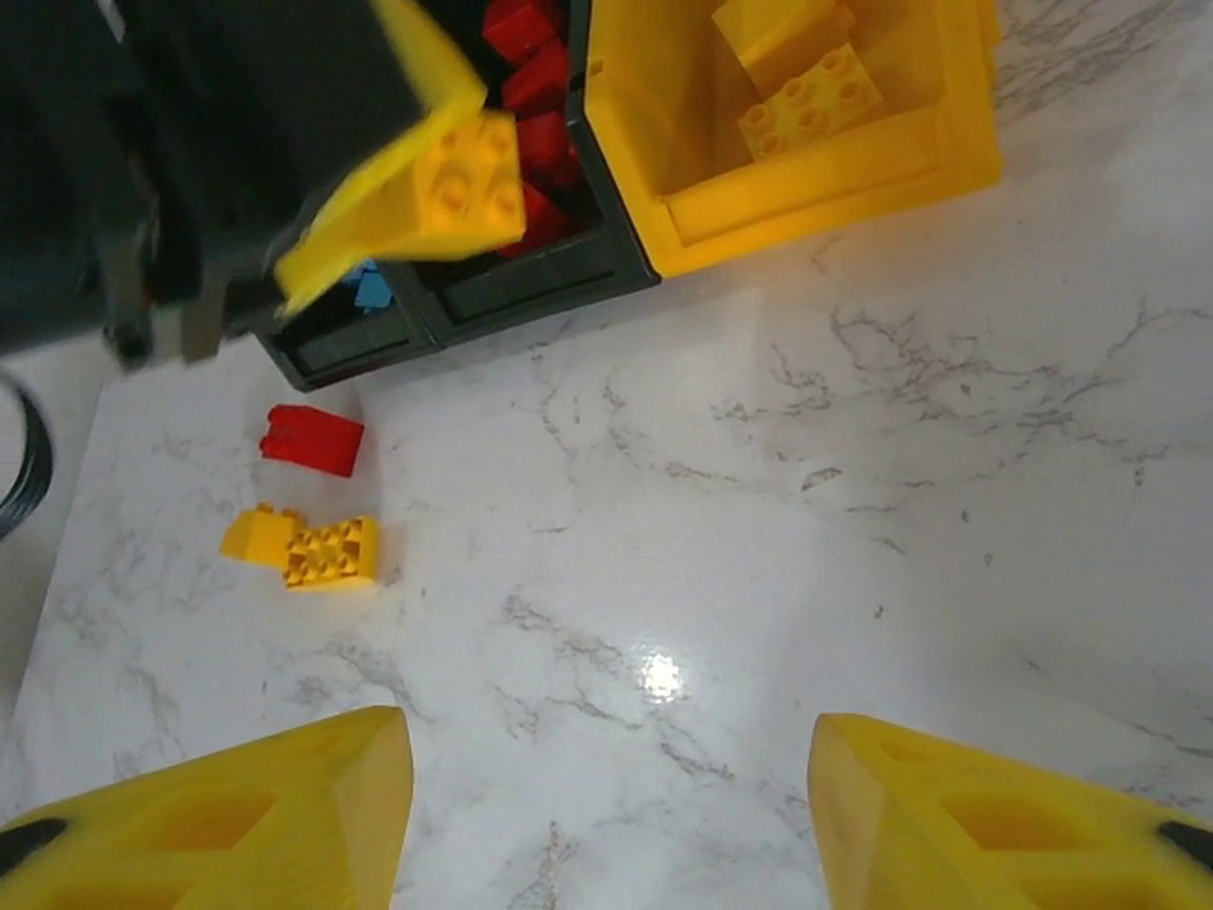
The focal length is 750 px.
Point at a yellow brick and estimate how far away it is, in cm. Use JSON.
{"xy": [831, 99], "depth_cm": 27.0}
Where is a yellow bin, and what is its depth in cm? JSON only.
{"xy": [668, 86], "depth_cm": 29.3}
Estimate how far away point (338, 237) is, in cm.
19.4
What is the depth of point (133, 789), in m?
0.07
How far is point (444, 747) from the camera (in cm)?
32.9
